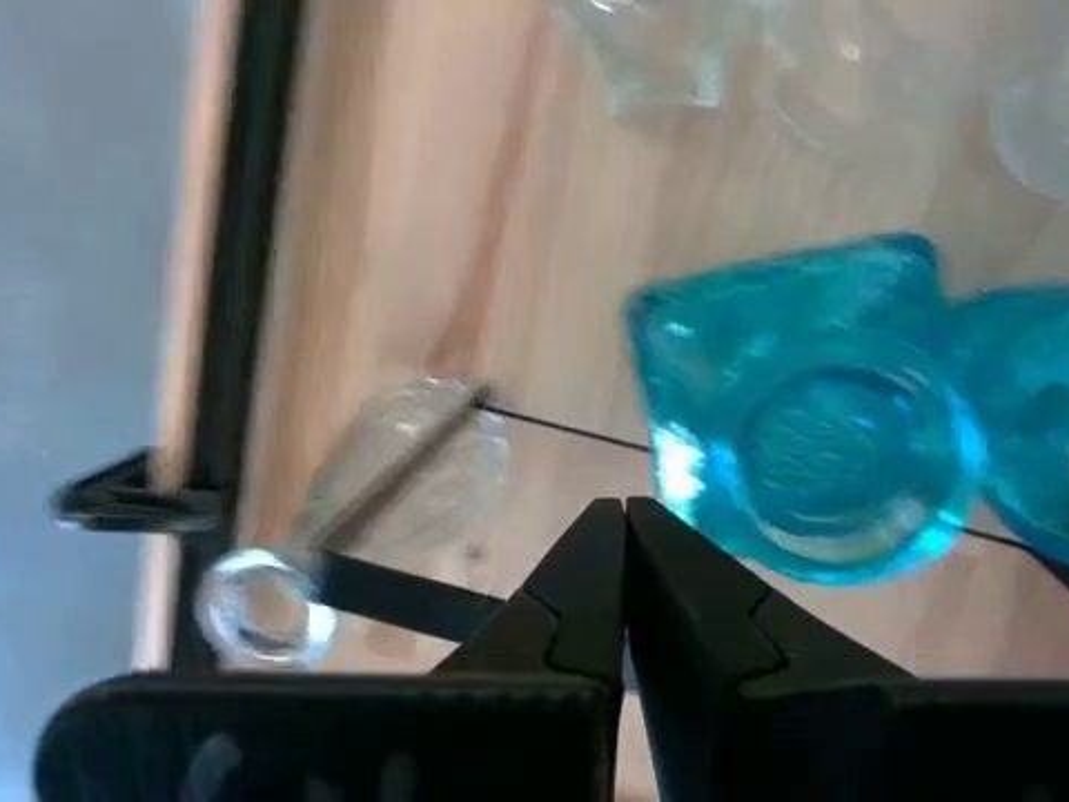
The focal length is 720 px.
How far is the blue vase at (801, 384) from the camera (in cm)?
13.8
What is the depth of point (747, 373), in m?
0.140
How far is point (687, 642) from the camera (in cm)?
7.0
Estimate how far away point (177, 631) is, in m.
0.336
